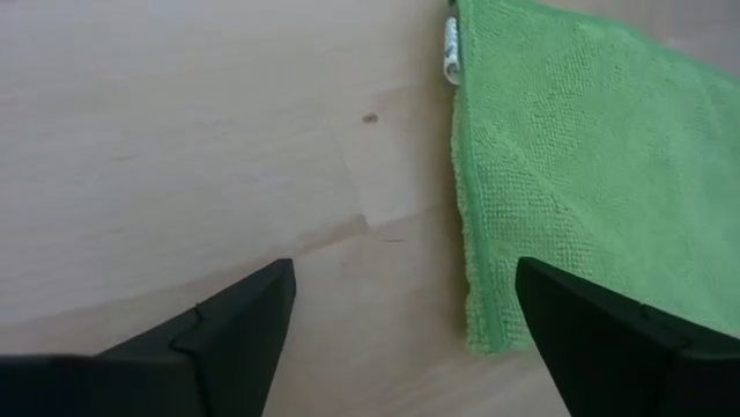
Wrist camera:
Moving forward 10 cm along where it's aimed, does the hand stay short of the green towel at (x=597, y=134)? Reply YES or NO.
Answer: NO
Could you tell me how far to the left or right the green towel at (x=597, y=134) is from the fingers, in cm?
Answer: 9.0 cm to the right
